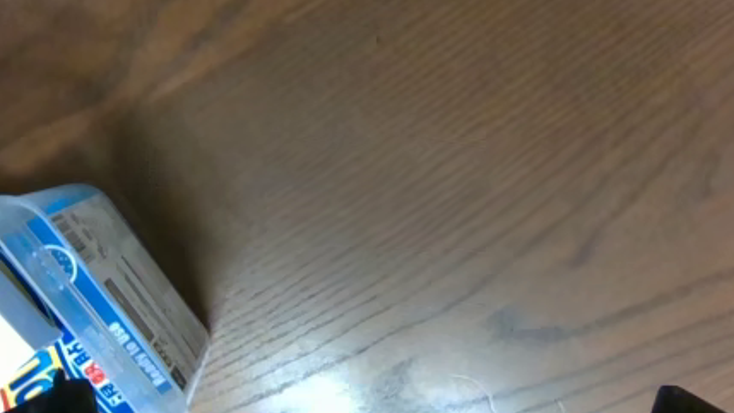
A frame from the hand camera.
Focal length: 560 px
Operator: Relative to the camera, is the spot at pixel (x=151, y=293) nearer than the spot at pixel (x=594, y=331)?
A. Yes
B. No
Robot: A
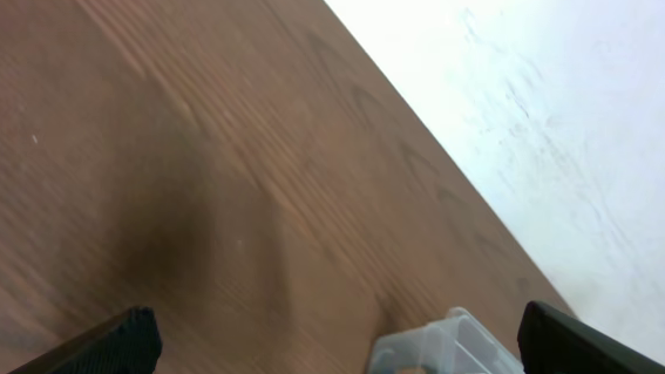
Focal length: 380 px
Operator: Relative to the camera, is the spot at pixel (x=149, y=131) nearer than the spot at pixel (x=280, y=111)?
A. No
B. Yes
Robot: B
